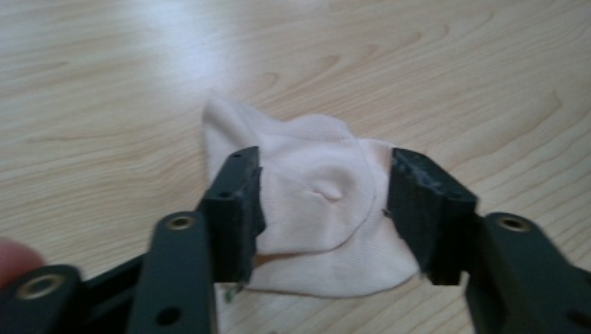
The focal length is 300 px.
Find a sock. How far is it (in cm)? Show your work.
Location: (314, 181)
Endpoints: (290, 120), (330, 296)
Size in pixels = sqrt((330 - 290)**2 + (296 - 120)**2) = 180 px
Real size ~ 9.1 cm
Distance from the camera = focal length * real size / size in pixels = 300 * 9.1 / 180 = 15.2 cm
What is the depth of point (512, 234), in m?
0.06
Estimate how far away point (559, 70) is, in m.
0.24
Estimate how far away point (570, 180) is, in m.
0.18
